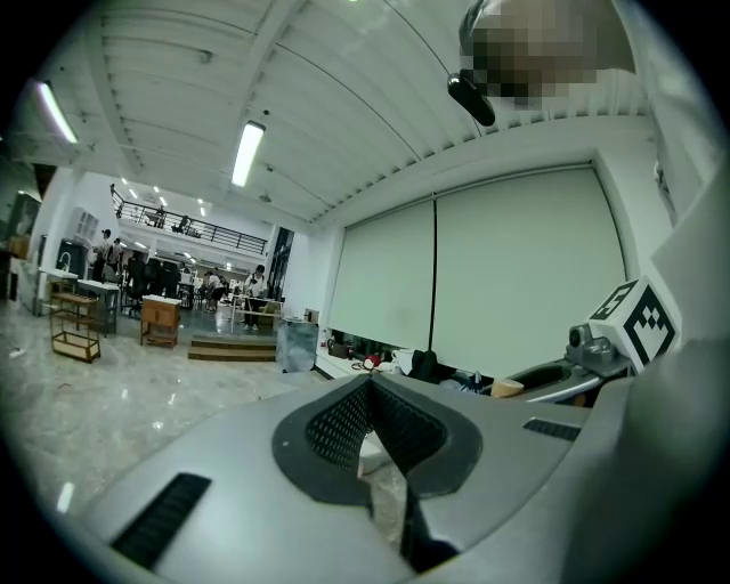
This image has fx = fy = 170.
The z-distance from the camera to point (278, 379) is 78.9 inches.
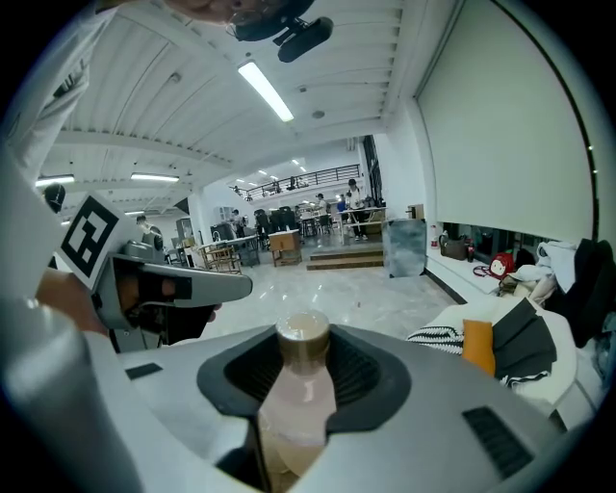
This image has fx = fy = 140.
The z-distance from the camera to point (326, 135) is 100.6 inches.
